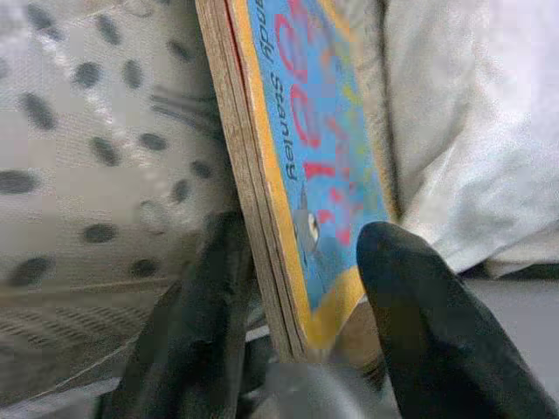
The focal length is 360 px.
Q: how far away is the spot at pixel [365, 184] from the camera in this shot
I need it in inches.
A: Depth: 8 inches.
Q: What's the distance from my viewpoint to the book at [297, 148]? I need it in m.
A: About 0.11 meters.
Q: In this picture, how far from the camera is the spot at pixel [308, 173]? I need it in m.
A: The spot at pixel [308, 173] sits about 0.12 meters away.
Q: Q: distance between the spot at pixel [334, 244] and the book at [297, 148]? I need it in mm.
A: ~38 millimeters
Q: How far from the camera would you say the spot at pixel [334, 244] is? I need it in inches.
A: About 5 inches from the camera.
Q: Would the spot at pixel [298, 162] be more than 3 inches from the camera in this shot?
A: yes
